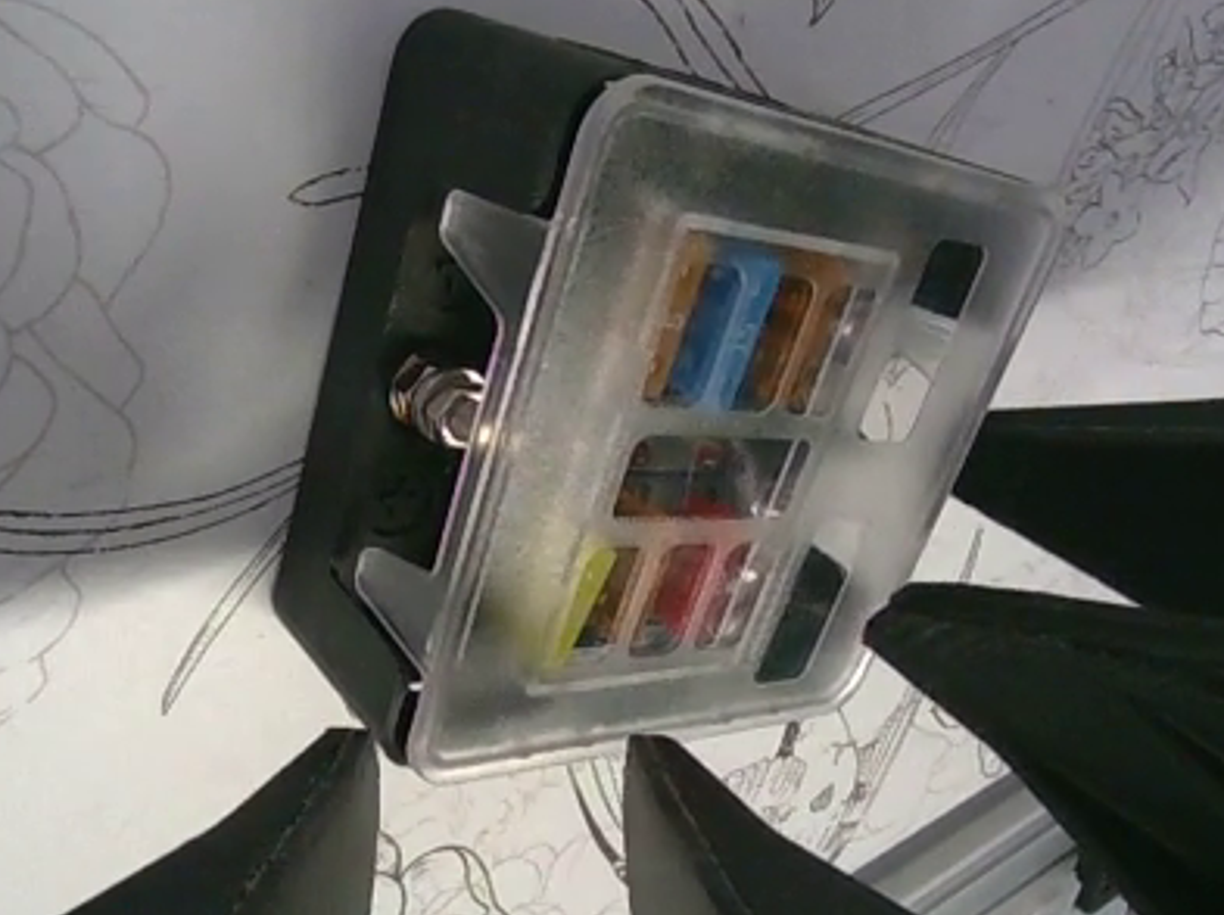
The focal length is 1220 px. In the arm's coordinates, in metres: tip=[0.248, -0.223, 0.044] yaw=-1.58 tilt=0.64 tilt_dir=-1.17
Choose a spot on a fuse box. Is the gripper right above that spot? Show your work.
Fuse box: at (680, 434)
Spot straight below the gripper: (448, 747)
Error right in the picture ~ 0.035 m
Error up in the picture ~ 0.032 m
Picture right, in the arm's axes = (cos(yaw), sin(yaw)) = (cos(-1.58), sin(-1.58)) = (-0.009, -1.000)
Picture up, in the arm's axes = (-sin(yaw), cos(yaw)) = (1.000, -0.009)
Move = error right * picture right + error up * picture up = 0.035 * (-0.009, -1.000) + 0.032 * (1.000, -0.009) = (0.032, -0.035) m
Target = tip + move = (0.248, -0.223) + (0.032, -0.035) = (0.280, -0.258) m
Distance to move = sqrt(0.032**2 + (-0.035)**2) = 0.047 m
Lined up (within 0.02 m)? 0.047 >= 0.02, so no
